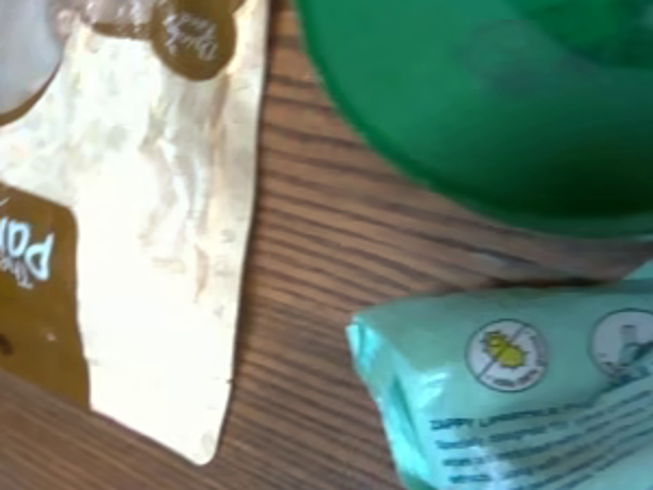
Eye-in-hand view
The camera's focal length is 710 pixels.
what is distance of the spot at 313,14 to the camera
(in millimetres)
88 mm
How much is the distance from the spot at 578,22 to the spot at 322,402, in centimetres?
12.0 cm
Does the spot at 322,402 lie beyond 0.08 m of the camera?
yep
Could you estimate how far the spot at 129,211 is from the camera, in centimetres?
16.9 cm
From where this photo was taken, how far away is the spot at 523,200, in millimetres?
80 mm
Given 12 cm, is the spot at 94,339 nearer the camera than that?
nope
